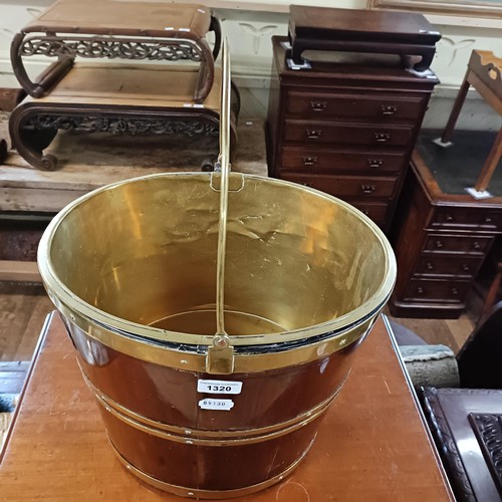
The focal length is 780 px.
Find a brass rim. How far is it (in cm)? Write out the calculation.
Pixel: (207, 341)
Opposite edges: (41, 275), (388, 296)
Apparent size = √((388 - 41)² + (296 - 275)²) = 348 px
Real size ≈ 38.1 cm
Depth = focal length · real size / apparent size = 780 · 38.1 / 348 = 85.4 cm
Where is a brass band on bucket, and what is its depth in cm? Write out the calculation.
Pixel: (205, 434)
Opposite edges: (98, 402), (317, 418)
Apparent size = √((317 - 98)² + (418 - 402)²) = 220 px
Real size ≈ 26.1 cm
Depth = focal length · real size / apparent size = 780 · 26.1 / 220 = 92.5 cm
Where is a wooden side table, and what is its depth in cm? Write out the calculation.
Pixel: (117, 107)
Opposite edges: (9, 121), (234, 107)
Apparent size = √((234 - 9)² + (121 - 107)²) = 225 px
Real size ≈ 46.0 cm
Depth = focal length · real size / apparent size = 780 · 46.0 / 225 = 159.5 cm
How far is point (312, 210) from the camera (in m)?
1.06
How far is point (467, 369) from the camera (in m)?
1.39
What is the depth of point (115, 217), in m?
1.05
